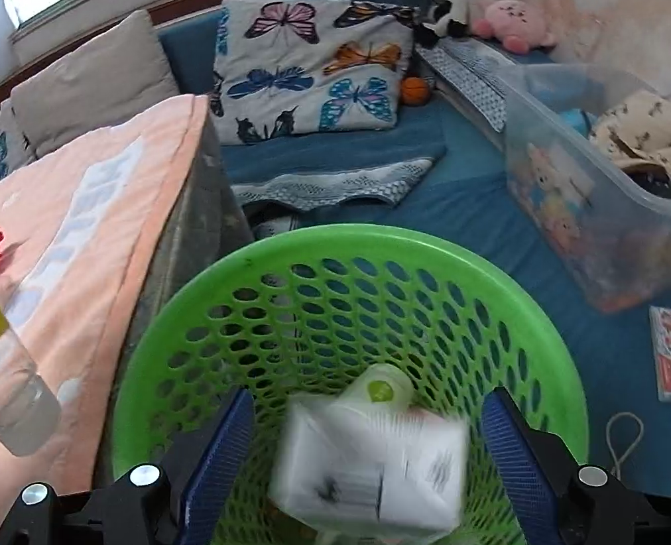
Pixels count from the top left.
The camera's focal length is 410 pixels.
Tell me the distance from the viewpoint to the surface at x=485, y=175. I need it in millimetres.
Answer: Approximately 805 mm
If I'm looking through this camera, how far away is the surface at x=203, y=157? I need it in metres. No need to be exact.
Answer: Approximately 0.47 m
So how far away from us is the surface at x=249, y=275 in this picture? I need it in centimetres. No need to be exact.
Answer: Approximately 29 cm
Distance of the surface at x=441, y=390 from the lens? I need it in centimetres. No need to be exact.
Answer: Approximately 35 cm
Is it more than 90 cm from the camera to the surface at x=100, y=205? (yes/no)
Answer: No
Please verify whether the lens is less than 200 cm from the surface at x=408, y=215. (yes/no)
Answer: Yes
